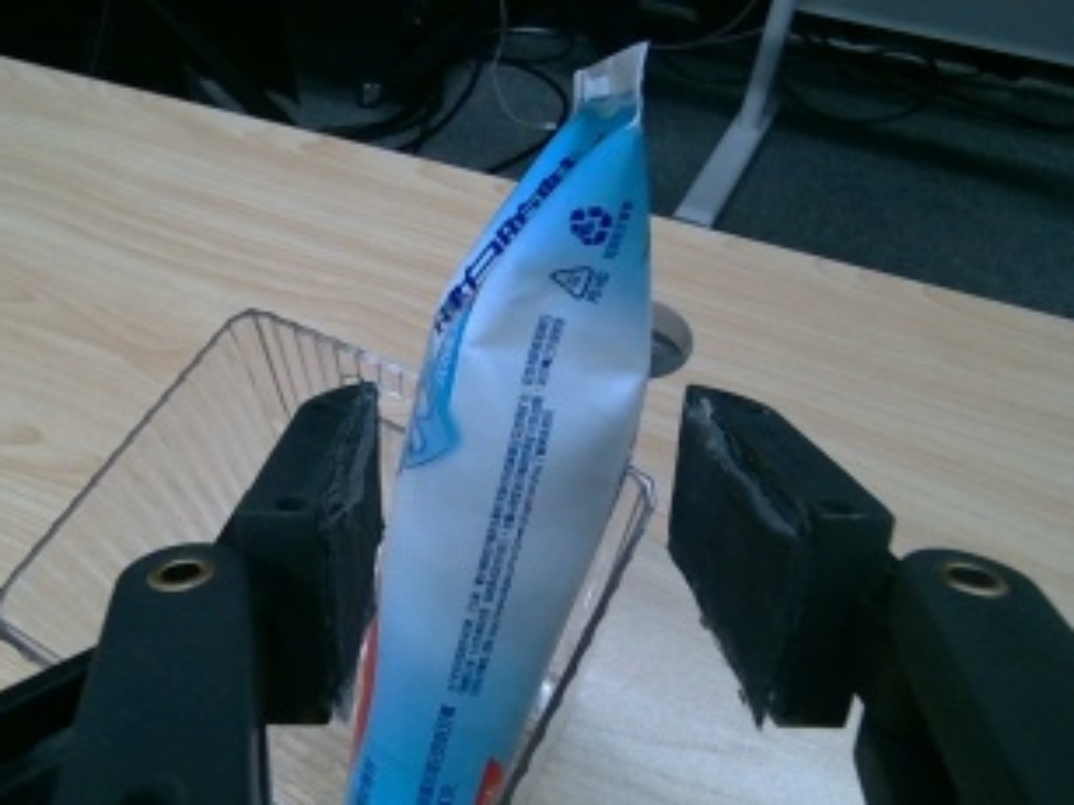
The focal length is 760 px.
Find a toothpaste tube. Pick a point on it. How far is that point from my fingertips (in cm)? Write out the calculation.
Where the fingertips would meet: at (527, 464), depth ≈ 11.2 cm
Toothpaste tube: at (533, 379), depth ≈ 13.4 cm
Ahead = object depth - fingertip depth = 13.4 - 11.2 = 2.2 cm
Right of the fingertips ≈ 0.3 cm
Down from the fingertips ≈ -1.4 cm
Straight-line distance = sqrt(ahead^2 + right^2 + down^2) = sqrt(2.2^2 + 0.3^2 + (-1.4)^2) = 2.6 cm
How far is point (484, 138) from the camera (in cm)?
155.5
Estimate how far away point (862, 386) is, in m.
0.312
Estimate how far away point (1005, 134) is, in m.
1.473
